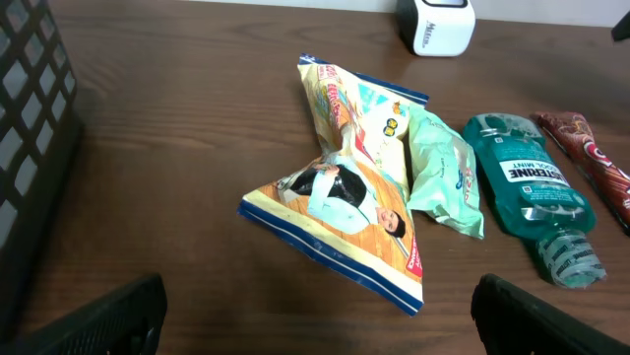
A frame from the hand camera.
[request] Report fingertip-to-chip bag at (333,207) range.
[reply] Approximately 0.102 m
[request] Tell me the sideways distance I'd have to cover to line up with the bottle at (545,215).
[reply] Right 0.177 m
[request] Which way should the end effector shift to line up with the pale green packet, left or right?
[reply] Right
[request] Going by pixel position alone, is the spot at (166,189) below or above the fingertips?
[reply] Above
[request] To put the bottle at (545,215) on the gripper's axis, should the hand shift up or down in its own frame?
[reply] Down
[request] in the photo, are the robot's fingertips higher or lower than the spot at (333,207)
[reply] Lower
